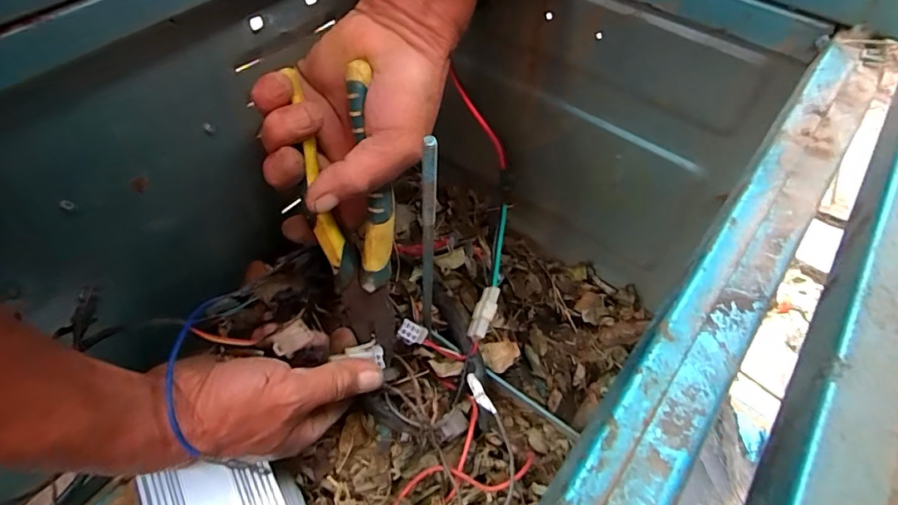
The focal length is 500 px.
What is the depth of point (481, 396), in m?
0.346
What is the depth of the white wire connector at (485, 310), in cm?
39.4
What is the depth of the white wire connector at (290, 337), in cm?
29.9
